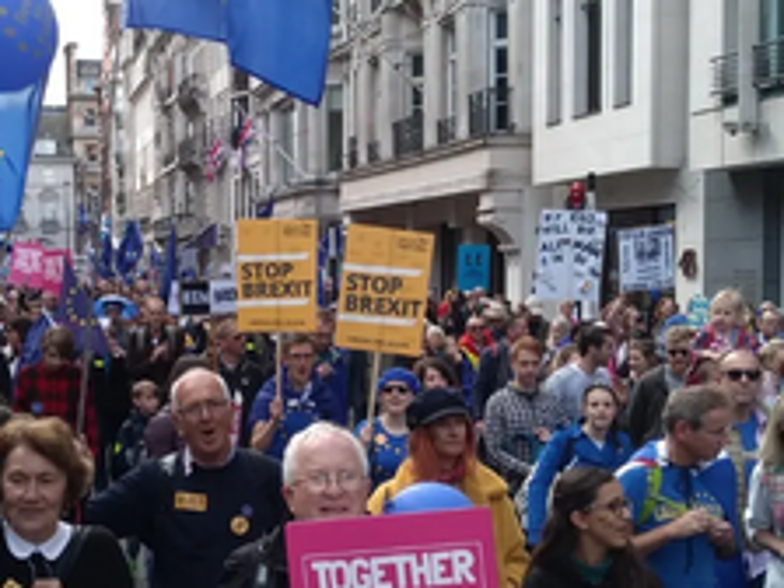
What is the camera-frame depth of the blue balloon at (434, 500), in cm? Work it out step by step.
Edge pixels: (383, 508), (472, 502)
Physical size across the view ~ 25.4 cm
Size in pixels = sqrt((472 - 383)**2 + (508 - 502)**2) = 89 px
Focal length ~ 1410 px
Depth = focal length * physical size / size in pixels = 1410 * 25.4 / 89 = 402.4 cm
